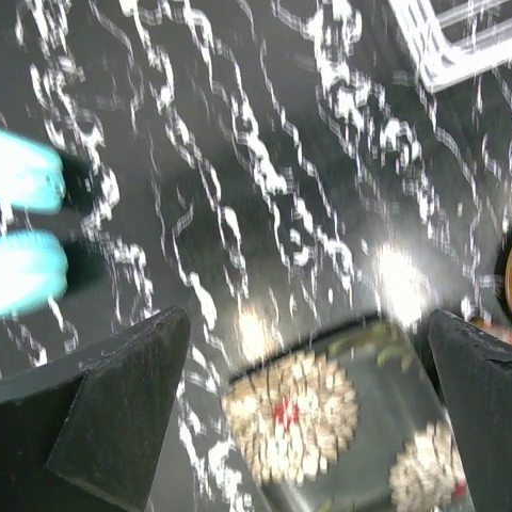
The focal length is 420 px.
How far ahead, along the approach direction, is the floral plate at (325, 427) from the gripper fingers, in mm? Roughly is fine.
59 mm
distance left right from fingers to the floral plate at (325, 427), in mm? Roughly is fine.
Right: 11 mm
